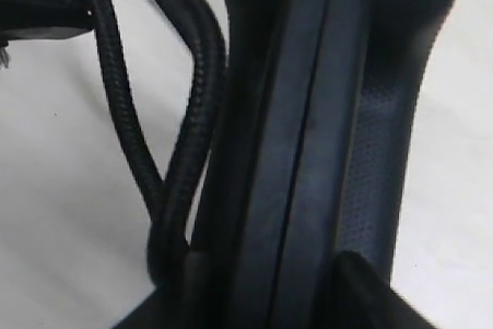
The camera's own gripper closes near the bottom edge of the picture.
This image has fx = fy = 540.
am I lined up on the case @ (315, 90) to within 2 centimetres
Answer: No.
